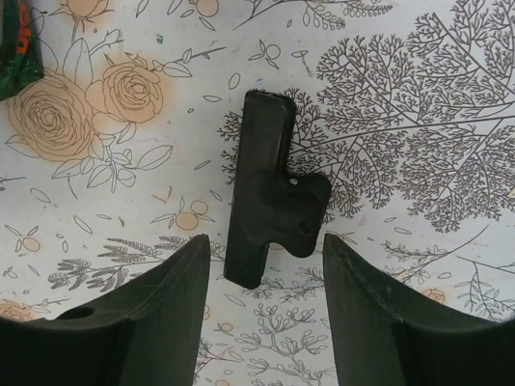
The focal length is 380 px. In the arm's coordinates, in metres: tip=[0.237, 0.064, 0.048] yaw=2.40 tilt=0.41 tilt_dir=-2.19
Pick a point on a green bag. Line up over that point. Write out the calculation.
Green bag: at (1, 59)
Going straight down, the gripper lands at: (270, 209)
Gap right in the image: about -0.098 m
Gap up in the image: about 0.067 m
Image right, in the arm's axes = (cos(yaw), sin(yaw)) = (cos(2.40), sin(2.40)) = (-0.737, 0.675)
Image up, in the arm's axes = (-sin(yaw), cos(yaw)) = (-0.675, -0.737)
Move = gap right * image right + gap up * image up = -0.098 * (-0.737, 0.675) + 0.067 * (-0.675, -0.737) = (0.027, -0.116) m
New position = tip + move = (0.237, 0.064) + (0.027, -0.116) = (0.264, -0.052) m
Length of the move = sqrt(0.027^2 + (-0.116)^2) = 0.119 m
Lined up to begin with (within 0.02 m)? 0.119 >= 0.02, so no
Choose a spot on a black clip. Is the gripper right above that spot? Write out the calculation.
Black clip: at (277, 206)
Going straight down, the gripper lands at: (270, 209)
Gap right in the image: about 0.003 m
Gap up in the image: about 0.001 m
Image right, in the arm's axes = (cos(yaw), sin(yaw)) = (cos(2.40), sin(2.40)) = (-0.737, 0.675)
Image up, in the arm's axes = (-sin(yaw), cos(yaw)) = (-0.675, -0.737)
Move = gap right * image right + gap up * image up = 0.003 * (-0.737, 0.675) + 0.001 * (-0.675, -0.737) = (-0.003, 0.001) m
New position = tip + move = (0.237, 0.064) + (-0.003, 0.001) = (0.234, 0.065) m
Length of the move = sqrt((-0.003)^2 + 0.001^2) = 0.003 m
Lined up (within 0.02 m)? 0.003 < 0.02, so yes
